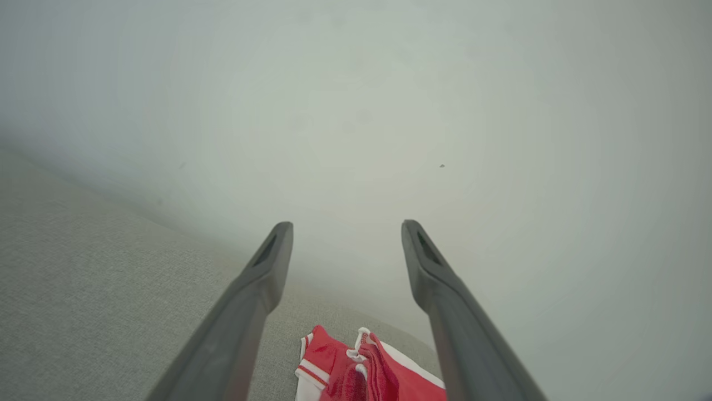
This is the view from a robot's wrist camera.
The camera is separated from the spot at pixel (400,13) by 336 mm.
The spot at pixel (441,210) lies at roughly 466 mm from the camera.
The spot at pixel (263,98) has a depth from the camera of 388 mm.
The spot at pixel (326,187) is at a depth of 450 mm.
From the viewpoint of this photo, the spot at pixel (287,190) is 454 mm away.
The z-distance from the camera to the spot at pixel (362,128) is 405 mm.
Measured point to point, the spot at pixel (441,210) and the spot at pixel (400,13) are 296 mm apart.
